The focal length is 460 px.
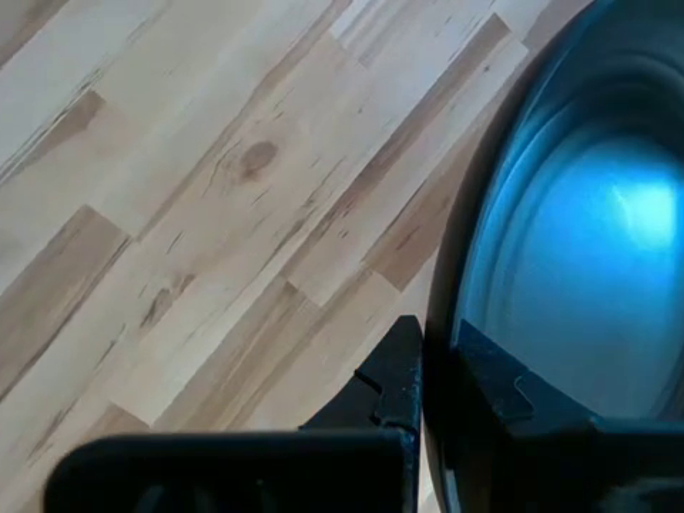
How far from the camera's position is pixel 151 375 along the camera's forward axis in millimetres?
350

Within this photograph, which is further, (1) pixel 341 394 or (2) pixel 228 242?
(2) pixel 228 242

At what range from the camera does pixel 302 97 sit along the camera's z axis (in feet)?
1.158

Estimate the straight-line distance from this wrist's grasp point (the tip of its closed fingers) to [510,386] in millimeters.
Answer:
39

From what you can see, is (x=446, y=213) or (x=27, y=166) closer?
(x=27, y=166)

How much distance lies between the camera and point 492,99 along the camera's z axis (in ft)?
1.246

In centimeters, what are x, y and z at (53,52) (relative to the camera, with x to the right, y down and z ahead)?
(-18.9, -13.5, 32.3)

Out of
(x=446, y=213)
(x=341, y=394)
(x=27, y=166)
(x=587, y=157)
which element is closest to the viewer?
(x=341, y=394)

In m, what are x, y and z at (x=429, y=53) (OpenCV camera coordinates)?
(0.071, -0.164, 0.368)

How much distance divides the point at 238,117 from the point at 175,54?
58 mm

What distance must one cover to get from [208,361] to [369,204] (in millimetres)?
171

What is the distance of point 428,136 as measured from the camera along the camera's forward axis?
37.2 cm

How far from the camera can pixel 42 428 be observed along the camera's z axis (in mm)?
340

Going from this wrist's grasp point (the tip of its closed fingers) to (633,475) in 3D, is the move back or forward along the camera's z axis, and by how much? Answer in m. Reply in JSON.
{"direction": "back", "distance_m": 0.073}

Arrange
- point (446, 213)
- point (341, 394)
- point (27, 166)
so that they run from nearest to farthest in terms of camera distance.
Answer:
1. point (341, 394)
2. point (27, 166)
3. point (446, 213)

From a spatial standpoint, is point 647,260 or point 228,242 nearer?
point 647,260

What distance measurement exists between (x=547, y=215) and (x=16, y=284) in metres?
0.342

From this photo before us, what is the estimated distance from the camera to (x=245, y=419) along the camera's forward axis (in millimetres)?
364

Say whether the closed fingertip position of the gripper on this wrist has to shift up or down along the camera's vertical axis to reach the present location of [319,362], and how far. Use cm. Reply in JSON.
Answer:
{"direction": "down", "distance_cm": 6.5}

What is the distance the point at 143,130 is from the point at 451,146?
232 mm

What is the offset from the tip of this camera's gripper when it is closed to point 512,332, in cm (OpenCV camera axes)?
(3.0, 0.4, 2.6)

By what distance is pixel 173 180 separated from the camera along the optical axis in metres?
0.342

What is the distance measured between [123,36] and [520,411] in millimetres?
362

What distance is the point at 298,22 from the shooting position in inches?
13.71

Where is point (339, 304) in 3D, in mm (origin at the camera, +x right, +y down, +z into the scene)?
(-1, 38, 370)

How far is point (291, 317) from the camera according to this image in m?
0.364

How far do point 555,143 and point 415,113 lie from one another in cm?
24.9
